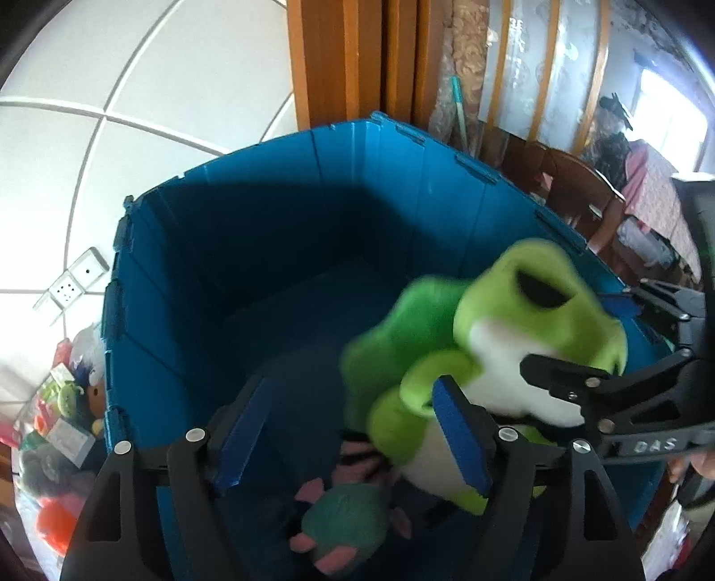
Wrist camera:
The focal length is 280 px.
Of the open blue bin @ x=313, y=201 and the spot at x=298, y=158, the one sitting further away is the open blue bin @ x=313, y=201.
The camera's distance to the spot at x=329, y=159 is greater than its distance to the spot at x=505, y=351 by 26.5 centimetres.
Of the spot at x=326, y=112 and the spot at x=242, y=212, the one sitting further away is the spot at x=326, y=112.
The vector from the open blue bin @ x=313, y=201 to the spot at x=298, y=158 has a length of 8.5 centimetres.
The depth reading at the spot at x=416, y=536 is 26.8 centimetres.
